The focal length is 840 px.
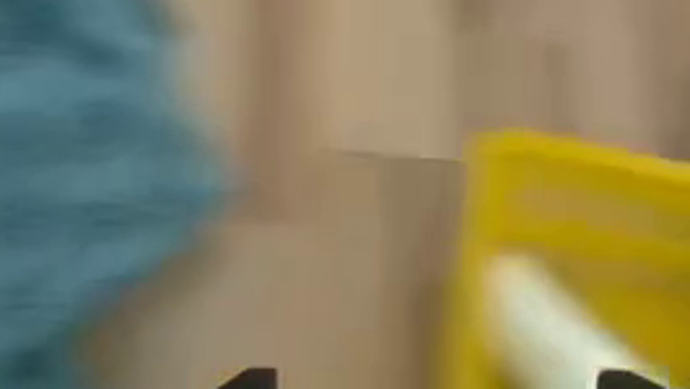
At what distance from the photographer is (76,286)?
0.152 m

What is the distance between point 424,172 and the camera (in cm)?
24.4

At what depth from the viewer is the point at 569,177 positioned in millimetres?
193

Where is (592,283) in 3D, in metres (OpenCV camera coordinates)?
(0.070, 0.025, 0.233)

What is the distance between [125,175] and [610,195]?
0.112m

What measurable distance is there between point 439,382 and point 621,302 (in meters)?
0.060

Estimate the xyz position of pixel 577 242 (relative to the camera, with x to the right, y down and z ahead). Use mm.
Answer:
(61, 13, 216)

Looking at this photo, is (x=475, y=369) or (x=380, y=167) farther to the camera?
(x=380, y=167)

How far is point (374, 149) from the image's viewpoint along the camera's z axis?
243 millimetres

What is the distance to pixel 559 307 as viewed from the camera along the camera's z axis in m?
0.203

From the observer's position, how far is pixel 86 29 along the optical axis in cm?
17.6

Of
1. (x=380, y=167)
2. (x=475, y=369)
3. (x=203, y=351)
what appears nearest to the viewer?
(x=475, y=369)

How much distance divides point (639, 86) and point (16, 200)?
207 mm

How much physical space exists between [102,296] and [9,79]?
42 mm

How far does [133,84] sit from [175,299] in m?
0.059

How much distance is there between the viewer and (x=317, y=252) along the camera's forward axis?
0.742ft

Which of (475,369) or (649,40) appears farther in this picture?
(649,40)

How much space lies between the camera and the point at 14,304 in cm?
14.5

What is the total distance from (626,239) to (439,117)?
0.223 ft

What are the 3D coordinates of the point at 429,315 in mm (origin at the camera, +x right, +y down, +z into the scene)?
(23, 33, 226)

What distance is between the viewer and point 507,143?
184mm

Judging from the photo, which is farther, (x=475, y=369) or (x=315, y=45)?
(x=315, y=45)

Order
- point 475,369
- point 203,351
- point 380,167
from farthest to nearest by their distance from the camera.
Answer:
point 380,167, point 203,351, point 475,369
